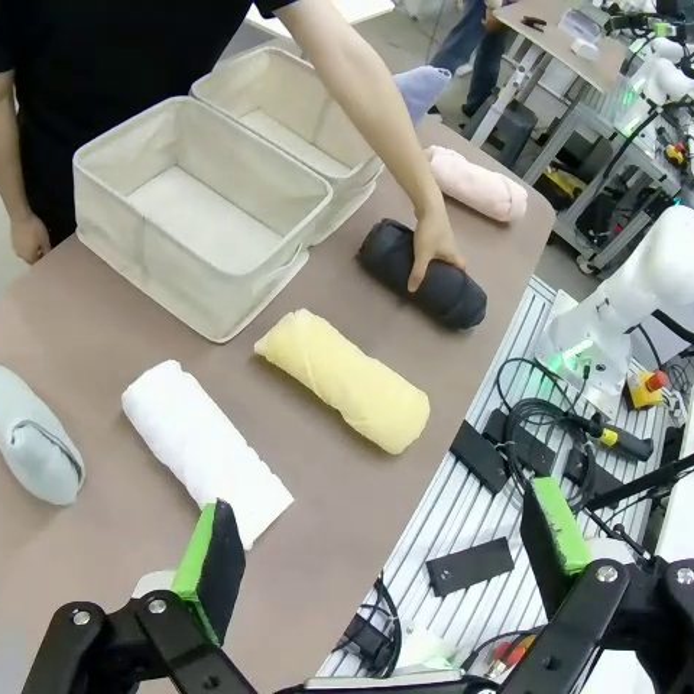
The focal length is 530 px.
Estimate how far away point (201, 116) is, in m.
0.67
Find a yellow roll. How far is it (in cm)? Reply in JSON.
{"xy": [386, 408], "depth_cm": 61.2}
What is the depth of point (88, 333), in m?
0.61
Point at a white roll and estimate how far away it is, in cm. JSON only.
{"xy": [184, 427], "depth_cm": 52.3}
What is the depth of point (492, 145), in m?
2.46
